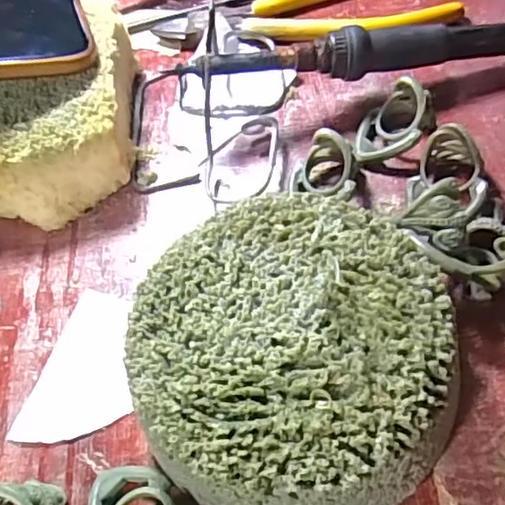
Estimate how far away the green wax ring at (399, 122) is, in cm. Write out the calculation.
Opposite edges: (427, 90), (360, 165)
Actual size ≈ 4.3 cm
Size in the image = √((427 − 360)² + (165 − 90)²) = 101 px
Focal length ≈ 590 px
Distance from the camera = focal length × actual size ÷ size in the image = 590 × 4.3 ÷ 101 = 25.1 cm
